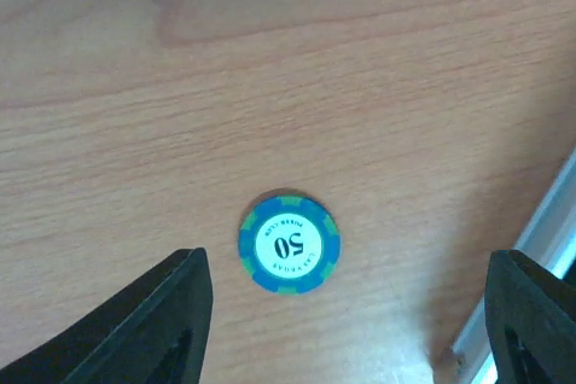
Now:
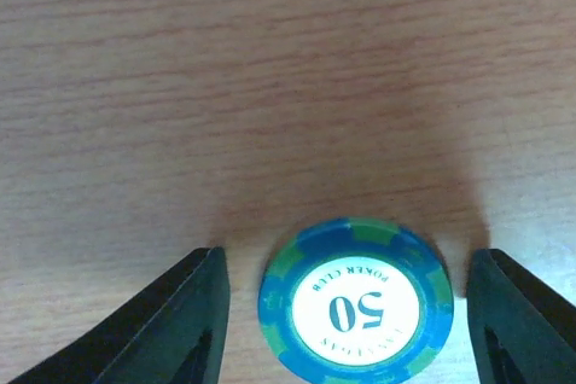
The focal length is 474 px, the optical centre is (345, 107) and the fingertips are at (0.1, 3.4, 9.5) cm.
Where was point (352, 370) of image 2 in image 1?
[291, 281]
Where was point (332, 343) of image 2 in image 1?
[279, 266]
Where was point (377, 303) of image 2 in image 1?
[299, 239]
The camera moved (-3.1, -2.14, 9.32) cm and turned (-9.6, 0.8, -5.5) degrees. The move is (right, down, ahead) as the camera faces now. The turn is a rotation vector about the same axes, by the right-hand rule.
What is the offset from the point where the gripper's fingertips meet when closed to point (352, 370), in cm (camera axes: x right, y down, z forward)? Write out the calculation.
Same point in image 1: (291, 281)
Lens distortion: small
Corrected for the turn = (291, 281) rotated by (9.6, -0.8, 5.5) degrees = (275, 190)
Shift in y = 190 - 370 = -180 px
Pixels from centre = 190 - 107 = 83 px
Depth = (focal length * move down - pixels from centre * move ahead) / shift = (474 * (-2.14) - 83 * 9.32) / (-180) = (-1014.36 - 773.56) / (-180) = -1787.92 / (-180) = 9.9 cm
Right of the camera = (x - centre x) * depth / focal length = (352 - 345) * 9.9 / 474 = 0.1 cm
Down from the camera = (y - centre y) * depth / focal length = (370 - 107) * 9.9 / 474 = 5.5 cm
From the fingertips = (right, down, depth) - fingertips = (0.1, 5.5, 9.9) - (0.1, 3.4, 9.5) = (0.0, 2.1, 0.4) cm
Is that point where the fingertips would close? no
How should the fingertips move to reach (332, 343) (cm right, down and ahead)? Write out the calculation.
Same point in image 1: (279, 266)
Lens distortion: small
Corrected for the turn = (279, 266) rotated by (9.6, -0.8, 5.5) degrees = (264, 175)
Shift in y = 175 - 343 = -168 px
Pixels from centre = 175 - 107 = 68 px
Depth = (focal length * move down - pixels from centre * move ahead) / shift = (474 * (-2.14) - 68 * 9.32) / (-168) = (-1014.36 - 633.76) / (-168) = -1648.12 / (-168) = 9.8 cm
Right of the camera = (x - centre x) * depth / focal length = (332 - 345) * 9.8 / 474 = -0.3 cm
Down from the camera = (y - centre y) * depth / focal length = (343 - 107) * 9.8 / 474 = 4.9 cm
From the fingertips = (right, down, depth) - fingertips = (-0.3, 4.9, 9.8) - (0.1, 3.4, 9.5) = (-0.4, 1.5, 0.3) cm
Is that point where the fingertips would close? maybe
